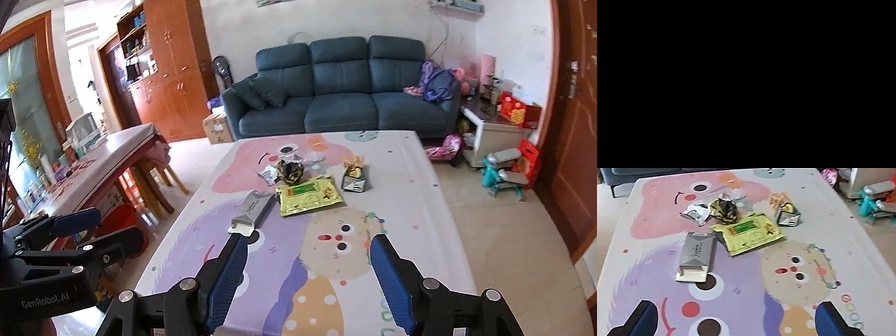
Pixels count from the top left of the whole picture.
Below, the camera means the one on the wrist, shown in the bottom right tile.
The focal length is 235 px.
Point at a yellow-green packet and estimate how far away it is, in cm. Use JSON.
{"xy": [749, 233], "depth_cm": 54.2}
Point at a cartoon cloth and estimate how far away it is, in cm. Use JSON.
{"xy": [743, 303], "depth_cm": 42.1}
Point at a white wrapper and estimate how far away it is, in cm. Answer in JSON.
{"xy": [696, 213], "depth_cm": 63.4}
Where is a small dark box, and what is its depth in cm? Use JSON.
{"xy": [788, 217], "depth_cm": 58.9}
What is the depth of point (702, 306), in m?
0.414
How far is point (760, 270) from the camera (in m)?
0.483
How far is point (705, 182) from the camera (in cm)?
77.6
